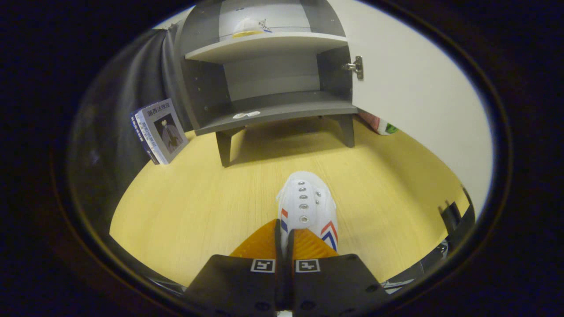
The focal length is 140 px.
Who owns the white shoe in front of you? Can't tell from a photo.
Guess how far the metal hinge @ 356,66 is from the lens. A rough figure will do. 19 cm
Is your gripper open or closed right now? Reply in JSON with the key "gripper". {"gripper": "closed"}
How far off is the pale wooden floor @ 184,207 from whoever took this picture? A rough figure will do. 26 cm
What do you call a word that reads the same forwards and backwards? A palindrome.
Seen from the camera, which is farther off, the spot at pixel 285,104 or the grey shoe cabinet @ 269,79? the grey shoe cabinet @ 269,79
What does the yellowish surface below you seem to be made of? Wood, or a wood-look laminate.
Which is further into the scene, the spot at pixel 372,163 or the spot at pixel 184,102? the spot at pixel 372,163
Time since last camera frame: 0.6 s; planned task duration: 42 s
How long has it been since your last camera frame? 0.6 s
